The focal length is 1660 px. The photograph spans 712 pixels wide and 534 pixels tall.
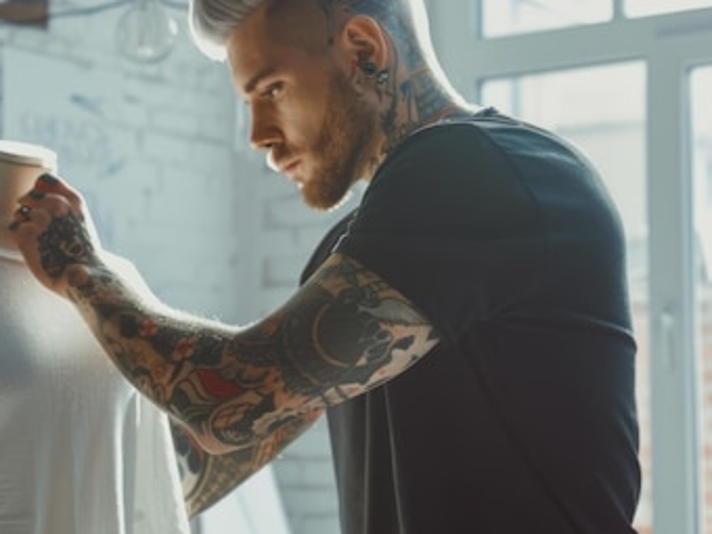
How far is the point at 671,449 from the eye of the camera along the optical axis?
4214 mm

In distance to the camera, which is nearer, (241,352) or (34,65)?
(241,352)

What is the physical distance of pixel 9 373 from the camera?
6.84ft

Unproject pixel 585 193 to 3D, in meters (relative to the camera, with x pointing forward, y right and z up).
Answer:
(1.84, 0.25, 0.08)

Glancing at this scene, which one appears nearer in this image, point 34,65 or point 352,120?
point 352,120

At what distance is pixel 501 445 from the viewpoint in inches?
70.8

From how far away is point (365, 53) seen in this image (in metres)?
1.99

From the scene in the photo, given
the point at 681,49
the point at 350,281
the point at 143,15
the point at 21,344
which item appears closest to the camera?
the point at 350,281

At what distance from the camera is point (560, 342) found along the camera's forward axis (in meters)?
1.82

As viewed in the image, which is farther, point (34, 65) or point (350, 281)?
point (34, 65)

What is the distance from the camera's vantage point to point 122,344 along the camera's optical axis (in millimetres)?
1906

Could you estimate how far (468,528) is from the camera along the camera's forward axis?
179cm

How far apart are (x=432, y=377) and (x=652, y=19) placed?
2.71 metres

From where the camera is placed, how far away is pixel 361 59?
200 cm

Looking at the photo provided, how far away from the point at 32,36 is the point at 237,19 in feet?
7.36

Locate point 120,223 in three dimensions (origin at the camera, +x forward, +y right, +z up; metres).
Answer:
(4.38, -0.63, 0.12)

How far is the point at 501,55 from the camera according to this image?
4.62 meters

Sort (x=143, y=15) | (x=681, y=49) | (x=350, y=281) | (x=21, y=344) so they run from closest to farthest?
1. (x=350, y=281)
2. (x=21, y=344)
3. (x=143, y=15)
4. (x=681, y=49)

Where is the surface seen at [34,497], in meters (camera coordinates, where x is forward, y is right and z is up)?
(2.09, -0.41, -0.29)

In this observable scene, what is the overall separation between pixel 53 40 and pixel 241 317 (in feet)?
3.50

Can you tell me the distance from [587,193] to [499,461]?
0.31 metres

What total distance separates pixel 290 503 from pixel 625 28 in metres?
1.60

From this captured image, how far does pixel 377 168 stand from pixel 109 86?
8.39 ft
